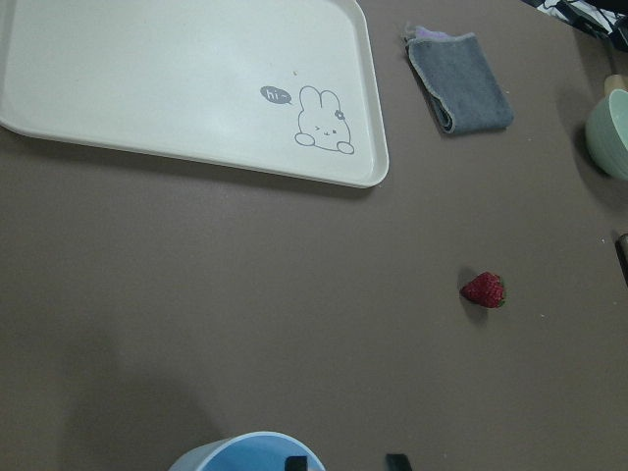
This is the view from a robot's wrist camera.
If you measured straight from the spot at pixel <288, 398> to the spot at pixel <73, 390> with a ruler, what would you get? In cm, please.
They're about 13.1 cm apart.
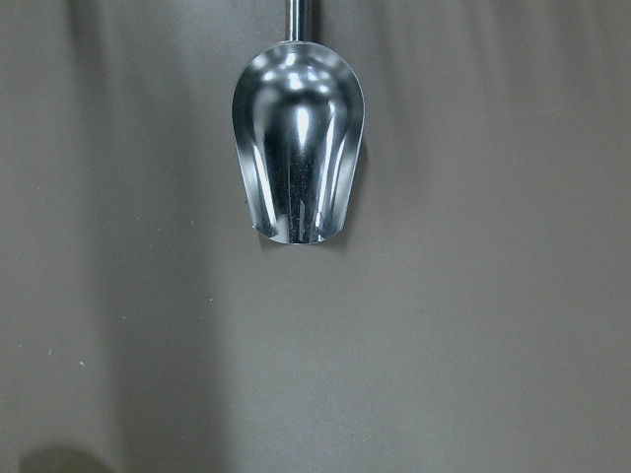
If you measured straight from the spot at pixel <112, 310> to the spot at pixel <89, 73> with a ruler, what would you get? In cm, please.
They're about 19.0 cm apart.
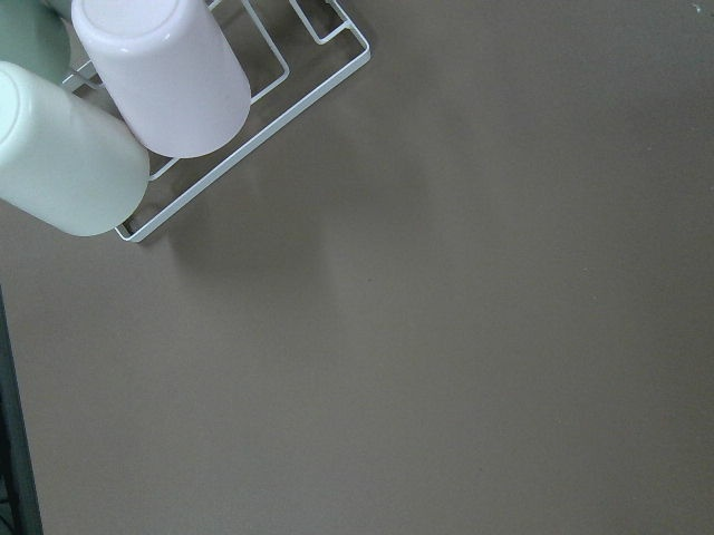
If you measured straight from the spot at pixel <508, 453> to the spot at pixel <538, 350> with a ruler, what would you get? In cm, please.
They're about 7.4 cm apart.
